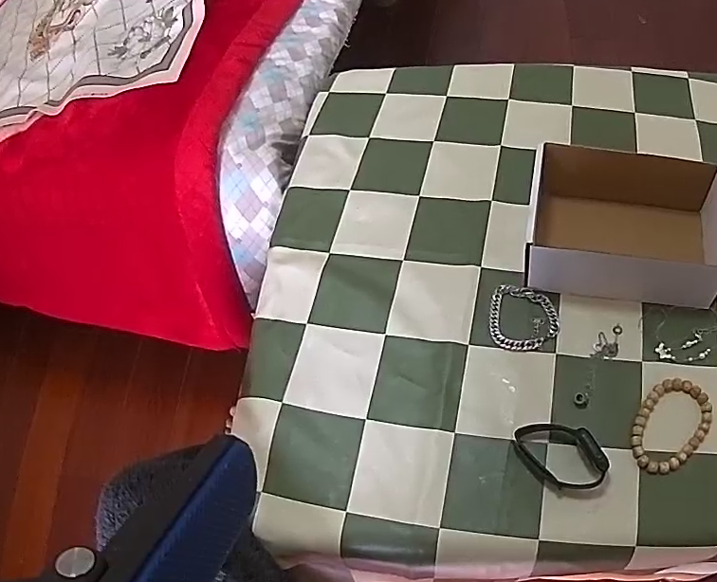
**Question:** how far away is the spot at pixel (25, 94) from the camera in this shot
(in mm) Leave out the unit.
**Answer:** 794

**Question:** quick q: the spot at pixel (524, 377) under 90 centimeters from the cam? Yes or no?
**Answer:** Yes

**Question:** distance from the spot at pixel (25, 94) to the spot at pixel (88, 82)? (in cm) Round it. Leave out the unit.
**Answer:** 19

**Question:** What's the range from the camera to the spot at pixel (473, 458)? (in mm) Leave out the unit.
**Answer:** 433

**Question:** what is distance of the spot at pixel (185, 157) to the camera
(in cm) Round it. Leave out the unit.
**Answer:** 62

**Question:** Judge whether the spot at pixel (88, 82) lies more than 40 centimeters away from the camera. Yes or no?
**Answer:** Yes

